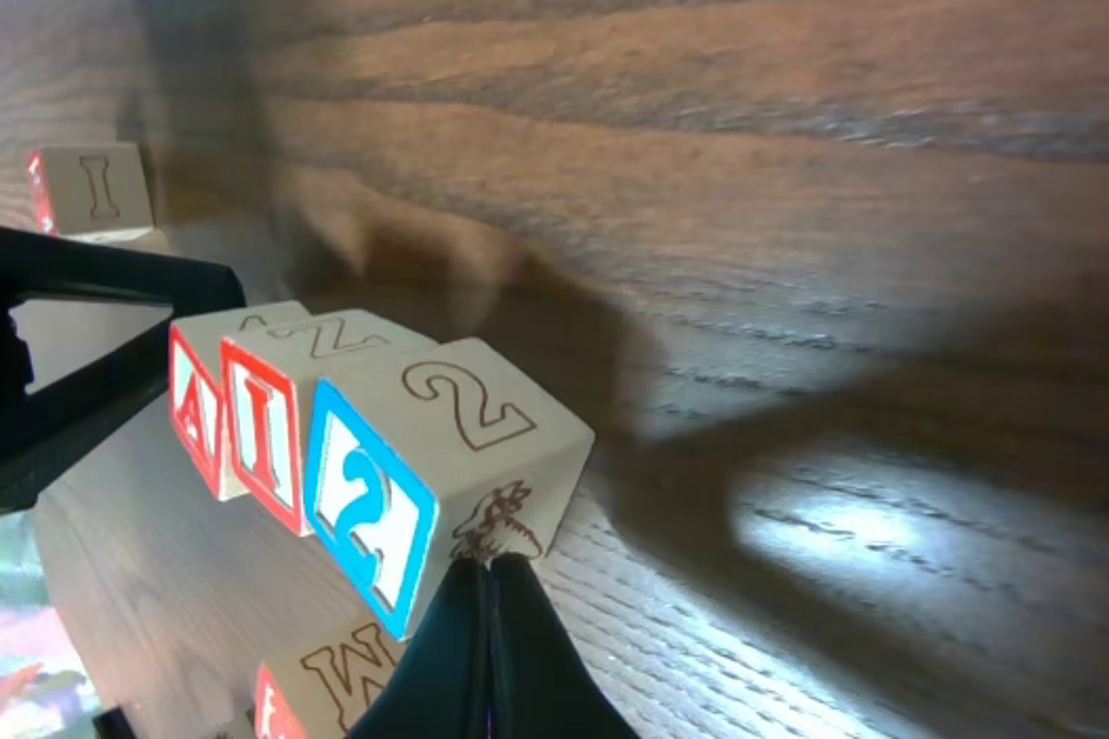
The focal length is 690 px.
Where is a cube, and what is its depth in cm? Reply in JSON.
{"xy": [447, 445], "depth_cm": 9.1}
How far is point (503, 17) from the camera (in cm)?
9.8
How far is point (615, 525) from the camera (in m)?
0.102
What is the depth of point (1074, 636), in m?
0.062
